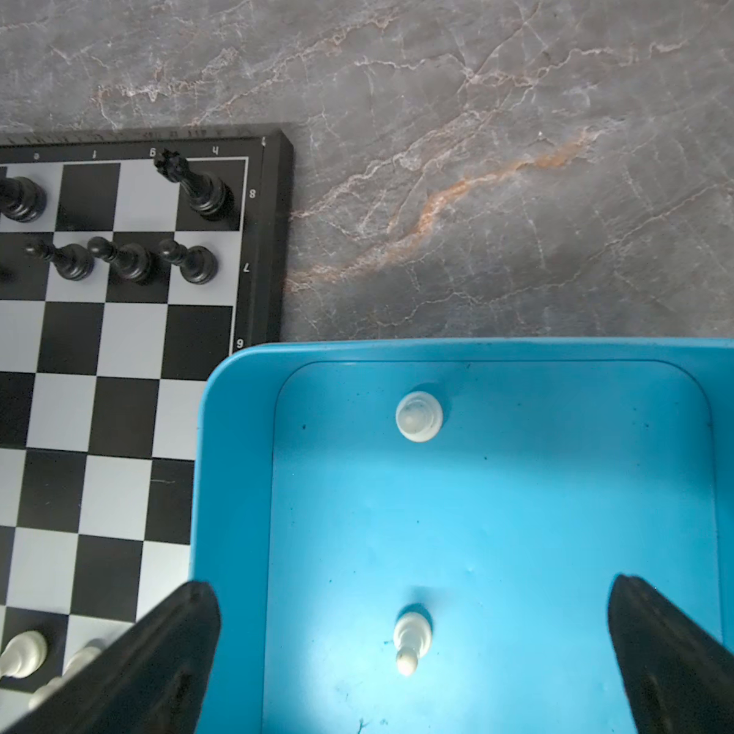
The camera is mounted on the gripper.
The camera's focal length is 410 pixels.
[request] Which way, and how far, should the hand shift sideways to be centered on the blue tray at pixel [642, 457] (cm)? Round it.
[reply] Roughly 10 cm right for the blue tray at pixel [642, 457].
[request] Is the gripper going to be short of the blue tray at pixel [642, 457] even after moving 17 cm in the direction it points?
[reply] No.
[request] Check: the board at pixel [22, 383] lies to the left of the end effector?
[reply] Yes.
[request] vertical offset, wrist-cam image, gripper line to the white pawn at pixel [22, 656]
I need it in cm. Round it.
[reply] Move 9 cm down.
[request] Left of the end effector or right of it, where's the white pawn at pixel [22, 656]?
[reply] Confirmed: left.
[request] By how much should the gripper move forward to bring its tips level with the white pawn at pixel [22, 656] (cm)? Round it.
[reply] It's 4 cm.
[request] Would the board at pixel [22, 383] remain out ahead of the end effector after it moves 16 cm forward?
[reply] No.
